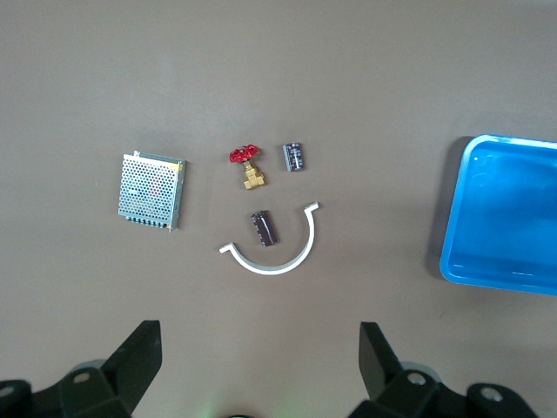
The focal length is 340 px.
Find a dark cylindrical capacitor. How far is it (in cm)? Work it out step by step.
Position in the image: (264, 226)
Opposite edges: (259, 212), (270, 245)
Size in the image = √((270 - 259)² + (245 - 212)²) = 35 px
Actual size ≈ 6.4 cm
Distance from the camera = focal length · actual size / size in the image = 340 · 6.4 / 35 = 62.2 cm
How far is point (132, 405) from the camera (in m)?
0.126
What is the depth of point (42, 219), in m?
0.651
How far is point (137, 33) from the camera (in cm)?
58.4
